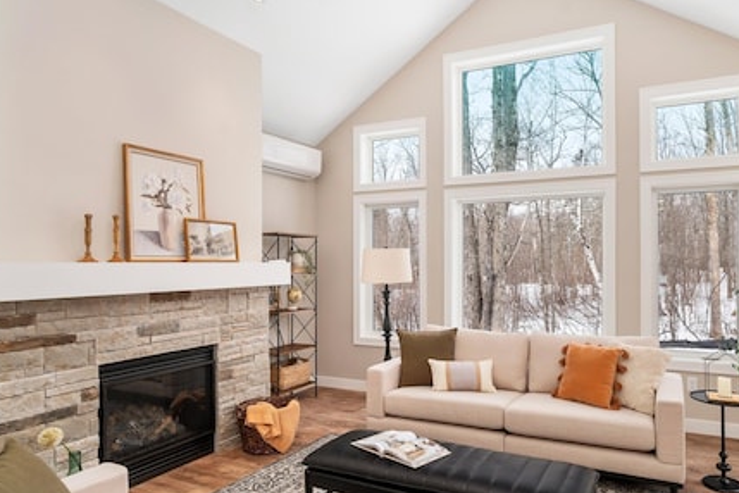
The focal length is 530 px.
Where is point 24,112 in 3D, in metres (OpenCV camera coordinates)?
(-1.85, -0.72, 3.11)

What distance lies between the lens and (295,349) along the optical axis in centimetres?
540

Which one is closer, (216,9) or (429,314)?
(216,9)

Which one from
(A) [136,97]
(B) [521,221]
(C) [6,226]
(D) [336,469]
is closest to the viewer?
(D) [336,469]

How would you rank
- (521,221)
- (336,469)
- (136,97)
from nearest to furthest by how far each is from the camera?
(336,469)
(136,97)
(521,221)

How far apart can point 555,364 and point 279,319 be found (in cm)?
291

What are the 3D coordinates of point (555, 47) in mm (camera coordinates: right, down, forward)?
(1700, -1804, 4639)

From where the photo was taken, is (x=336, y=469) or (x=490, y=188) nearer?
(x=336, y=469)

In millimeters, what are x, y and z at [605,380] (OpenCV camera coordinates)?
(1512, 854, 3196)

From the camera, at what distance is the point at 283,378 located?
514 centimetres

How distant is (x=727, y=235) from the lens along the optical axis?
3949 millimetres

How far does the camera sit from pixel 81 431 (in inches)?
129

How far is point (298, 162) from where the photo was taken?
5.43 m

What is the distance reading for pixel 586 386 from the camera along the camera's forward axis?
3243 millimetres

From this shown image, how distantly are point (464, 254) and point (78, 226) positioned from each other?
3226 mm

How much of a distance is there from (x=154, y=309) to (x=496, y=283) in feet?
9.78

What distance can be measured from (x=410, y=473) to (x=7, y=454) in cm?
148

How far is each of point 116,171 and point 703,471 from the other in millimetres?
4281

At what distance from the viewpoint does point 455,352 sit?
3987 millimetres

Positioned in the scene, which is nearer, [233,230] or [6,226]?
[6,226]

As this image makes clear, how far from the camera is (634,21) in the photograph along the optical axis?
13.8 ft

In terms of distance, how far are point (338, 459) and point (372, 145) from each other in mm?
3829

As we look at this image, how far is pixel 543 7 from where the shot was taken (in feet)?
15.3
